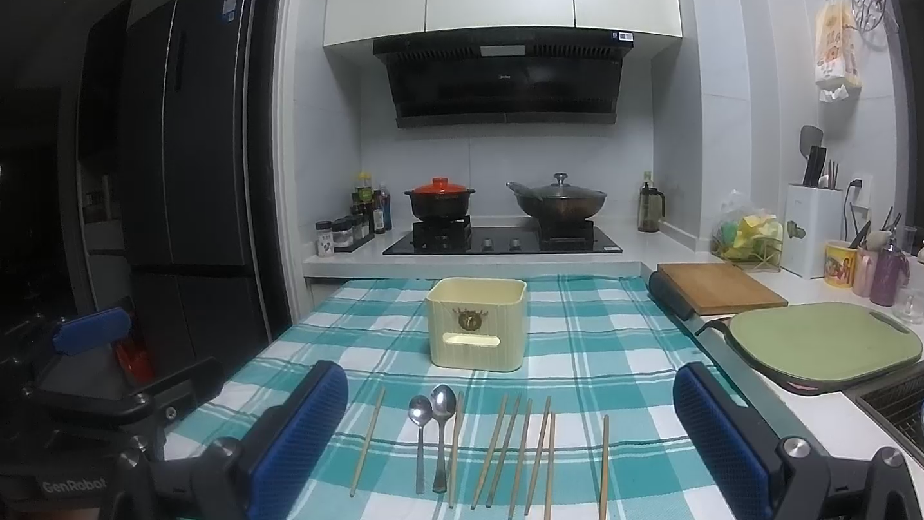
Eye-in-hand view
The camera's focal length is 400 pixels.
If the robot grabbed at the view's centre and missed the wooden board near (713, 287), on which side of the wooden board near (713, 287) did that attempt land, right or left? left
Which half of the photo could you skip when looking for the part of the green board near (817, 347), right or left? left
